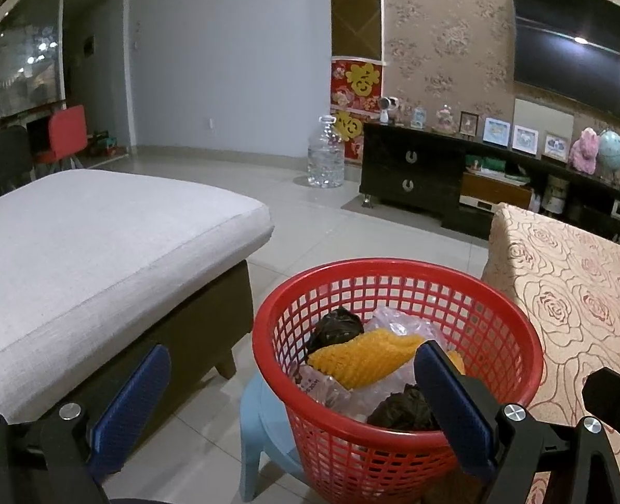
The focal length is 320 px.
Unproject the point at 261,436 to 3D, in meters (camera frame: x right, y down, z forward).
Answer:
(-0.053, 0.210, 0.322)

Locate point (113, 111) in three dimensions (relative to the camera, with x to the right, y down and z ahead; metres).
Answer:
(-2.307, -1.700, 3.030)

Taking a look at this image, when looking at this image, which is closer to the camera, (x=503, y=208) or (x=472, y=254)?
(x=503, y=208)

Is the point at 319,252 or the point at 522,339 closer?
the point at 522,339

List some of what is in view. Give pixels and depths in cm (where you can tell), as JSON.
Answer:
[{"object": "dark TV cabinet", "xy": [421, 173], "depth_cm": 143.2}, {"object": "white bench", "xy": [31, 267], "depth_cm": 30.3}, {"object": "big water bottle", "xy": [326, 155]}, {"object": "wall TV", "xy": [597, 59]}, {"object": "red mesh basket", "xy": [488, 324]}, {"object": "pale blue stool", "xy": [262, 425], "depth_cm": 31.8}]

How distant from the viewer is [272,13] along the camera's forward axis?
1801 millimetres

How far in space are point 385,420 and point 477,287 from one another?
5.67 inches

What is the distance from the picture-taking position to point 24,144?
1.319 metres

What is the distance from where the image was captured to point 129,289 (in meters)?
0.320

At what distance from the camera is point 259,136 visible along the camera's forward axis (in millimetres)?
2334

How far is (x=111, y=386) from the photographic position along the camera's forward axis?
72mm

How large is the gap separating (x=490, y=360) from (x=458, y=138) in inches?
51.70

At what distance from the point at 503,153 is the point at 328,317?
4.462ft

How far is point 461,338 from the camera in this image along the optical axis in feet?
0.899

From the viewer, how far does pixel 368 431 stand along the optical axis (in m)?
0.131

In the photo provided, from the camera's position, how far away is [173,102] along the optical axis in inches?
102.23

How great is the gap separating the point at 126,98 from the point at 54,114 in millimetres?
1702

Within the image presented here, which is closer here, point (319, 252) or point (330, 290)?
point (330, 290)
